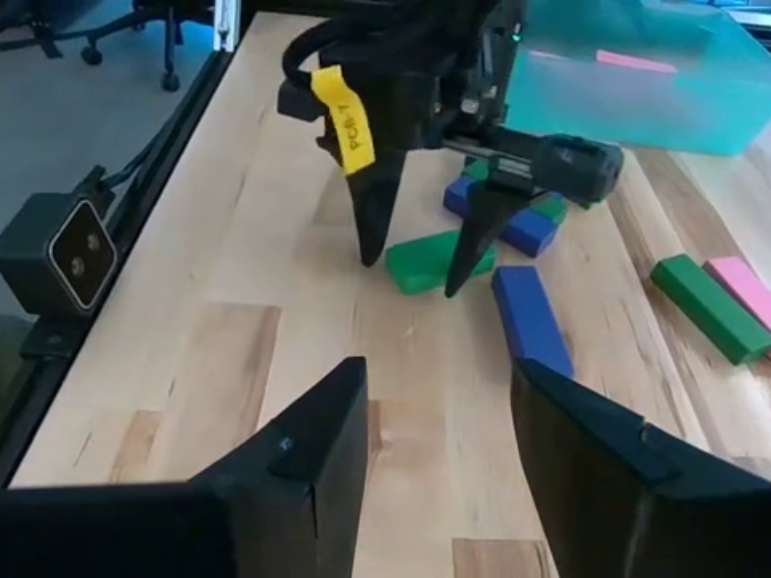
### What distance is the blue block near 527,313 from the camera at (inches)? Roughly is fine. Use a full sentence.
The blue block near 527,313 lies at roughly 11 inches from the camera.

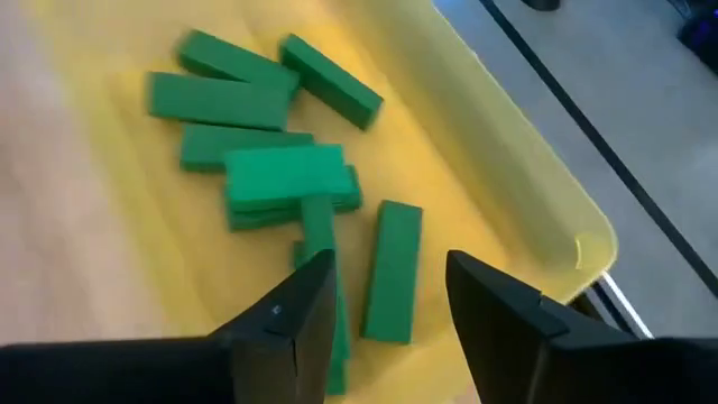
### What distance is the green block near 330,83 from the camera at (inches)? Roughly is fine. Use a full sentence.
The green block near 330,83 lies at roughly 9 inches from the camera.

